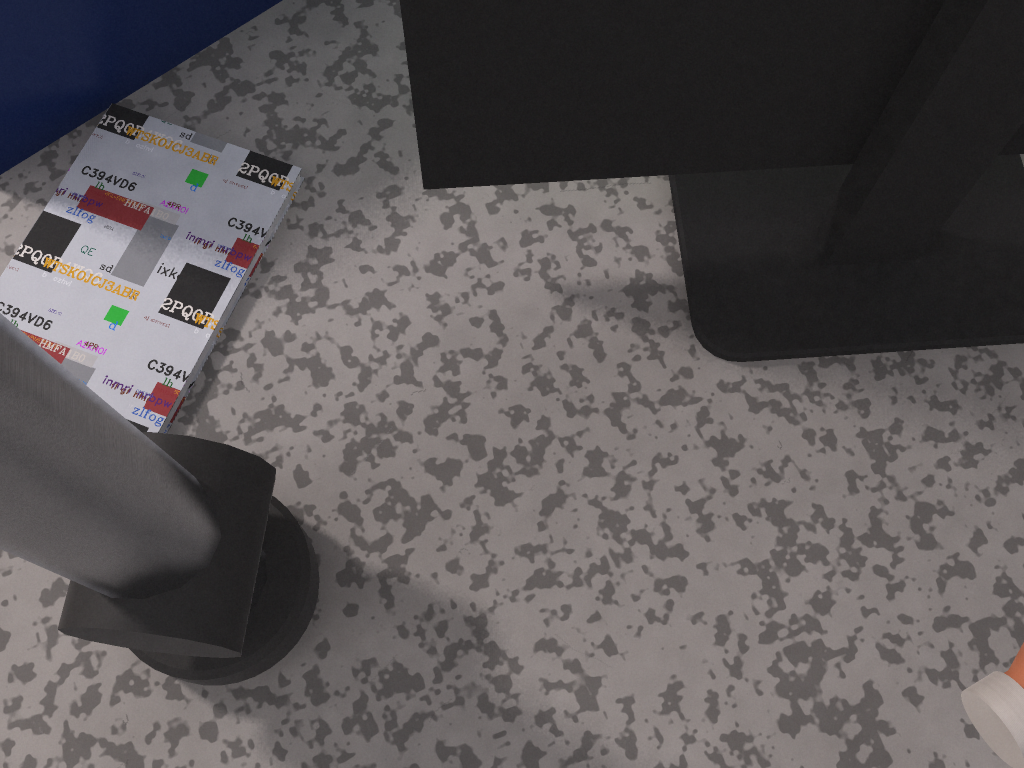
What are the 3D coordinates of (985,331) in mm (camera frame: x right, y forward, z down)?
(274, 598, -30)

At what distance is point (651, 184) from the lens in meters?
0.644

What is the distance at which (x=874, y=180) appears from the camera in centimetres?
53.1

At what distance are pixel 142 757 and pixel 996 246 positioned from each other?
55.5 cm

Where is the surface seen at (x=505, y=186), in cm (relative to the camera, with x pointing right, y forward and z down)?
(-0.4, 64.2, -12.3)

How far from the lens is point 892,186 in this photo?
534mm

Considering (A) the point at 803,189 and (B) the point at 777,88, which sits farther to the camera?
(A) the point at 803,189

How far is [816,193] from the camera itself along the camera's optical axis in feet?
2.070

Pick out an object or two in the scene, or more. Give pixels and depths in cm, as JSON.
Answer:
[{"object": "book", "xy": [145, 259], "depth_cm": 60.8}]

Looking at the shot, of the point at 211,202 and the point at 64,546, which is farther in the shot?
the point at 211,202

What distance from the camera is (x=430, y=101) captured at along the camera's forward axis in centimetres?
48.2

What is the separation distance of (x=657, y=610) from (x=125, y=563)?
28.2 centimetres

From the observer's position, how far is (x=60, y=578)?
0.549 m

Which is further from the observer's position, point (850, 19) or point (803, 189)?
point (803, 189)

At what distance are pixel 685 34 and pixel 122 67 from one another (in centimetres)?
37.4

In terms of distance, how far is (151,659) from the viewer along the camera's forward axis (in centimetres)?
50.1

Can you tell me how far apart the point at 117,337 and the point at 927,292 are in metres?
0.470

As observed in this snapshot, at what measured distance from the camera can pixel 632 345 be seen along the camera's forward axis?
603 millimetres
